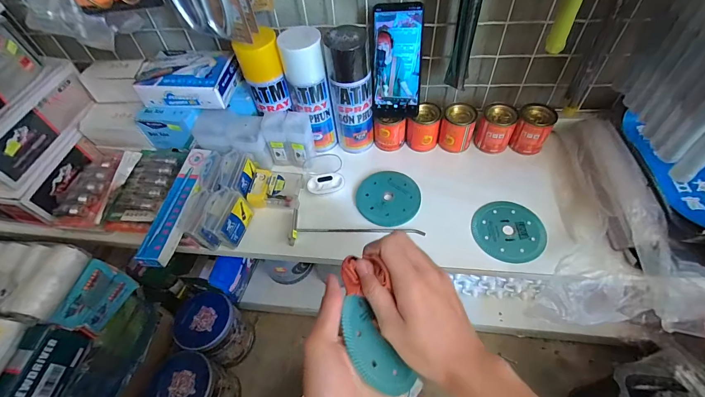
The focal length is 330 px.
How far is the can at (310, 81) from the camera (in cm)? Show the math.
Edges: (297, 26), (316, 151)
Actual size across the view ≈ 20.7 cm
Apparent size = √((316 - 297)² + (151 - 26)²) = 126 px
Depth = focal length · actual size / apparent size = 330 · 20.7 / 126 = 54.2 cm
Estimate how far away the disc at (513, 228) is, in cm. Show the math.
Edges: (471, 232), (546, 232)
Actual size across the view ≈ 11.2 cm
Apparent size = 546 - 471 = 75 px
Depth = focal length · actual size / apparent size = 330 · 11.2 / 75 = 49.3 cm
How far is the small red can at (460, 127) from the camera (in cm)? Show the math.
Edges: (464, 103), (450, 152)
Actual size across the view ≈ 8.8 cm
Apparent size = √((464 - 450)² + (152 - 103)²) = 51 px
Depth = focal length · actual size / apparent size = 330 · 8.8 / 51 = 56.9 cm
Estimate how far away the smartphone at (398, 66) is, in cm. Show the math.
Edges: (398, 2), (398, 117)
Actual size across the view ≈ 17.6 cm
Apparent size = 117 - 2 = 115 px
Depth = focal length · actual size / apparent size = 330 · 17.6 / 115 = 50.5 cm
